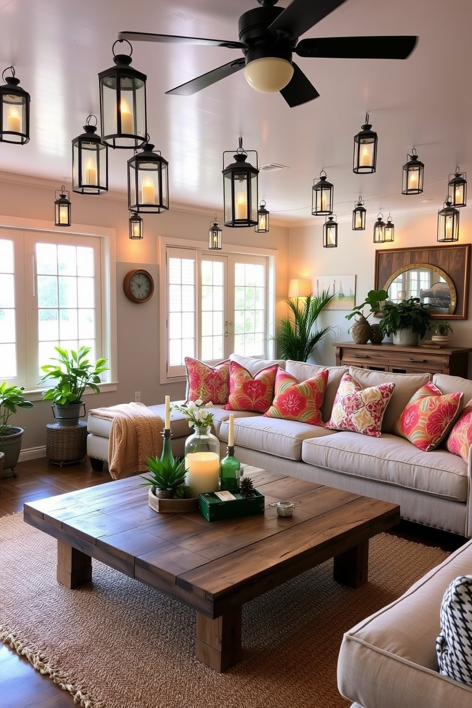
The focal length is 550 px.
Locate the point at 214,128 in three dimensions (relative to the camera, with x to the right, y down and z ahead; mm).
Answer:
(-135, -1442, 3508)

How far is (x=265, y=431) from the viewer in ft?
13.5

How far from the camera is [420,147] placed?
153 inches

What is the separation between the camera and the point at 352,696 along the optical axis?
1.45m

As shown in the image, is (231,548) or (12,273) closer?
(231,548)

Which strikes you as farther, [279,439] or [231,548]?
[279,439]

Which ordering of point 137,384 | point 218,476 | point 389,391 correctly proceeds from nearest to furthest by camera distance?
point 218,476 → point 389,391 → point 137,384

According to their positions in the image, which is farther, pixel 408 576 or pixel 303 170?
pixel 303 170

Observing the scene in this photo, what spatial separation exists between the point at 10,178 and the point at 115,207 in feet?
3.68

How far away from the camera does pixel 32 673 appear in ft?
6.93

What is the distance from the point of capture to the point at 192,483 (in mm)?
2629

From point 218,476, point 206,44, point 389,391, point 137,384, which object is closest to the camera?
point 206,44

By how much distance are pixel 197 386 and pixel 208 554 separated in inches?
112

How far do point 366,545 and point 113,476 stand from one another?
2.18 metres

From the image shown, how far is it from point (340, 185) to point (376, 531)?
11.7 feet

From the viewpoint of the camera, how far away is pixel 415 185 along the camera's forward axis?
3.09 meters

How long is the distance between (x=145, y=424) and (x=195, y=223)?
2.95 m

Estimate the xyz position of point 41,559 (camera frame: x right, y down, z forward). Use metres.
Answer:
(-1.08, 1.14, 3.04)

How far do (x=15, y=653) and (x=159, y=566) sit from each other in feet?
2.52

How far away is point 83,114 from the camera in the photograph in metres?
3.21

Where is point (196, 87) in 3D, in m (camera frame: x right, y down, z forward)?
(-0.15, -1.02, 2.10)

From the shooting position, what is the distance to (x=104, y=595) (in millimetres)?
2646

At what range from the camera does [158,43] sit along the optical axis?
2.34 meters
